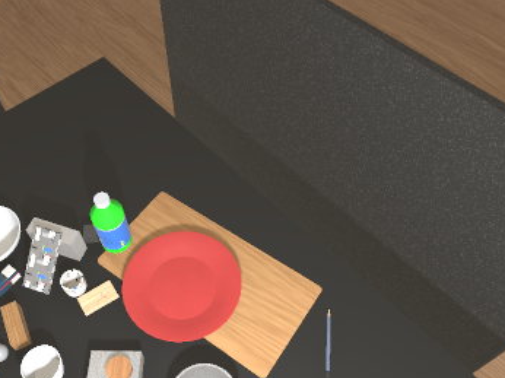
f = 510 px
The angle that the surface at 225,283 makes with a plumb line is 69°.
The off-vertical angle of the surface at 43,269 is 50°.
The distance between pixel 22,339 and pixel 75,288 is 0.132 metres.
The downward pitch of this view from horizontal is 55°.
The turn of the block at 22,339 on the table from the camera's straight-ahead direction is 32°.
